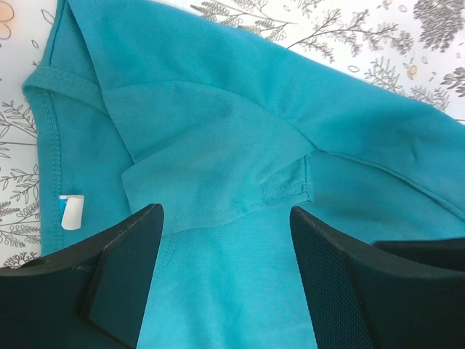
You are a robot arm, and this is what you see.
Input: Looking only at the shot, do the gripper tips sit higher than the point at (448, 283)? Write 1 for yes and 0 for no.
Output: 1
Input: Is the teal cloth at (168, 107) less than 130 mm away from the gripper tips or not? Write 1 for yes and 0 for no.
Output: 1
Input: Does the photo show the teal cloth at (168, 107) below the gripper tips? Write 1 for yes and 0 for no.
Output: 0
